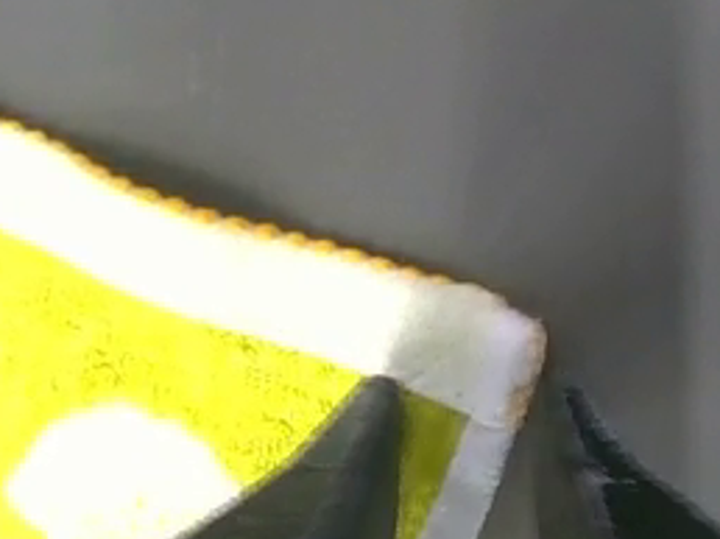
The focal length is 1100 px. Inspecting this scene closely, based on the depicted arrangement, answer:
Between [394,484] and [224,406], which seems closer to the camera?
[394,484]

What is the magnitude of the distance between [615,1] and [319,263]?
0.054 meters

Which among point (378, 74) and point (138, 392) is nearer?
point (378, 74)

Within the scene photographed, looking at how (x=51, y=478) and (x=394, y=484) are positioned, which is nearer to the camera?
(x=394, y=484)

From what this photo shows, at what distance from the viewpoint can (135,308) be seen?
16.6 centimetres

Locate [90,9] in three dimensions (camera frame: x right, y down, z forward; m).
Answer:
(-0.037, -0.037, 0.158)

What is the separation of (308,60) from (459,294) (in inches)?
1.48

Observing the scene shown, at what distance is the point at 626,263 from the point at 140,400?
76 mm

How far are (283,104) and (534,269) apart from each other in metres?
0.041

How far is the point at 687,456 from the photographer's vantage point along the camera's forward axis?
0.146 m

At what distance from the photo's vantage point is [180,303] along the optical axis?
163 millimetres

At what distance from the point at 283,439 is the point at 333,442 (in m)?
0.048

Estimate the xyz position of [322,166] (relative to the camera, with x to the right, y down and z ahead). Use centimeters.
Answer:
(-0.5, -1.4, 15.3)

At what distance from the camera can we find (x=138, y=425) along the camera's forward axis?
0.560ft

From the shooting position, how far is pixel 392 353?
0.506 ft

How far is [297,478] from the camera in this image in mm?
105

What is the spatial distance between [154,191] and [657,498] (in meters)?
0.091

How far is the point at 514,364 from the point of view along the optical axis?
149mm

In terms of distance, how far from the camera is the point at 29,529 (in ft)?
0.595

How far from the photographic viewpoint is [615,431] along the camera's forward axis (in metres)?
0.148

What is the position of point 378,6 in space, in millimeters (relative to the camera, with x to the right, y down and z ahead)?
(3, -35, 144)
